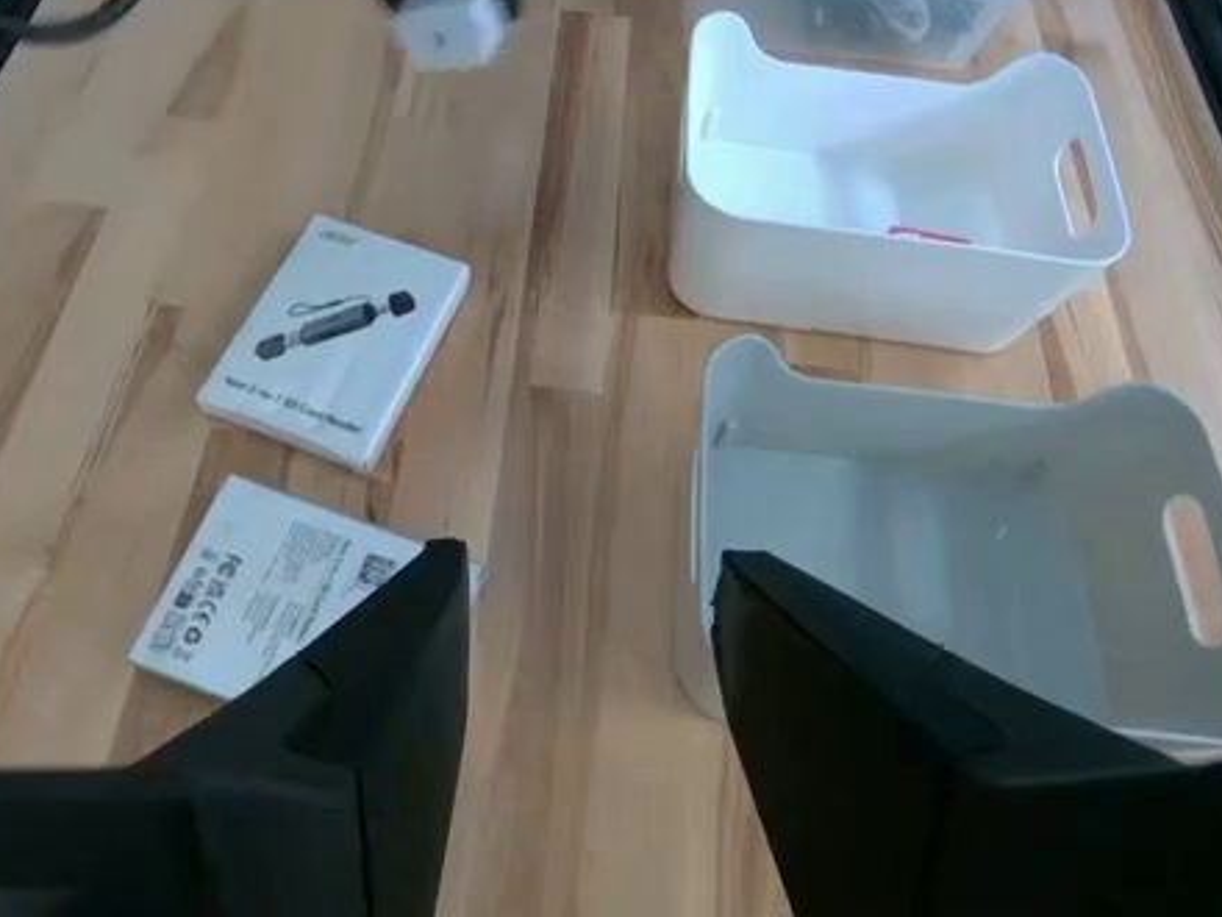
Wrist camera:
(1) Width of the box at (x=312, y=379) please. Use mm. Roughly is fine. Return JSON.
Solution: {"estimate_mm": 86}
(2) Let me know the depth of the box at (x=312, y=379). Use mm. Roughly is fine. Return JSON.
Solution: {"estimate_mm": 402}
